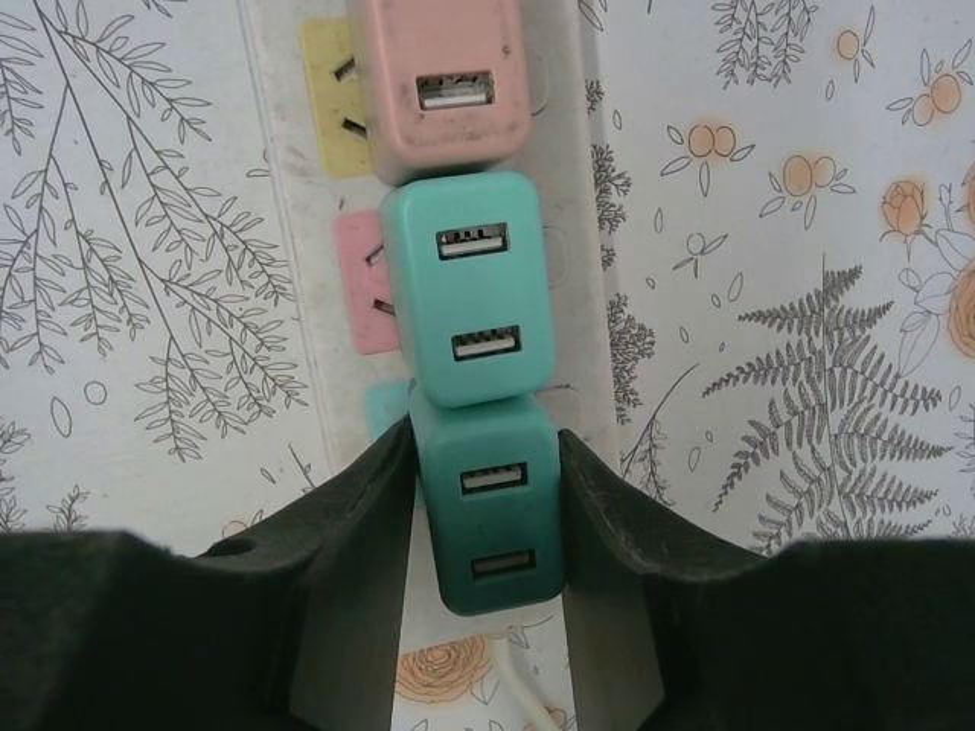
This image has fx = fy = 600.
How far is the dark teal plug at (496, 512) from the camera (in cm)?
12.2
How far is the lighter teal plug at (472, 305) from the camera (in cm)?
10.7
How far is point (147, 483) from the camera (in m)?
0.171
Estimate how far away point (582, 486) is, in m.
0.103
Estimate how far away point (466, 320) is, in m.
0.109
